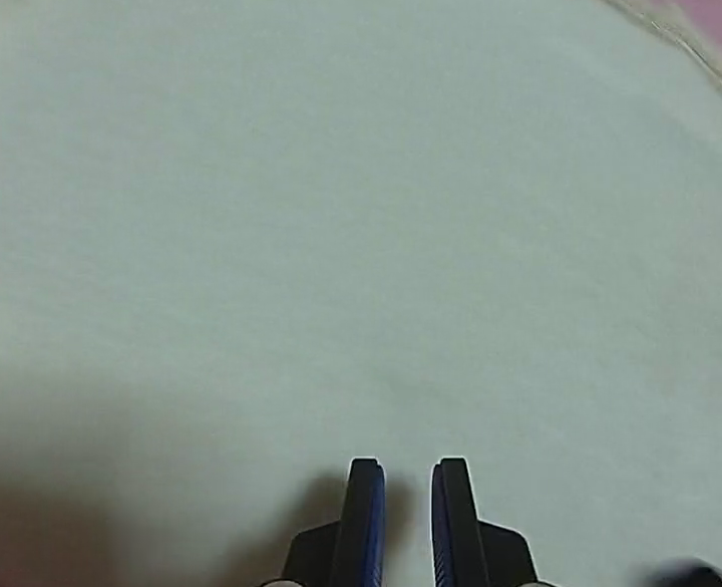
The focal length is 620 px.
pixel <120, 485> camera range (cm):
11
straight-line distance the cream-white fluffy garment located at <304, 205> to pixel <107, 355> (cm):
5
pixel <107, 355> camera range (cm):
12
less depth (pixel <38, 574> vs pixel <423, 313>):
pixel <38, 574>
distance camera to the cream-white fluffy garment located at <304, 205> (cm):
14
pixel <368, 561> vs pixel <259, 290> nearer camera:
pixel <368, 561>
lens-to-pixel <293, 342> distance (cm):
13
